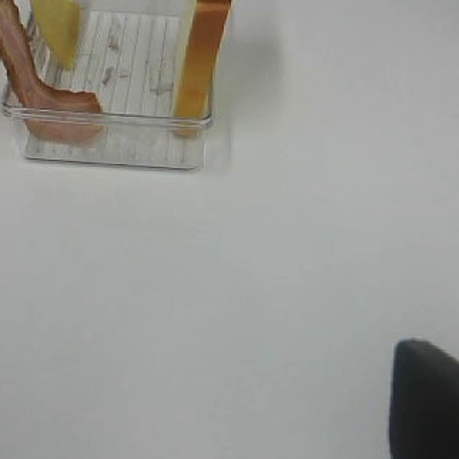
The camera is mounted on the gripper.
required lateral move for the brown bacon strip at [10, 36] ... left
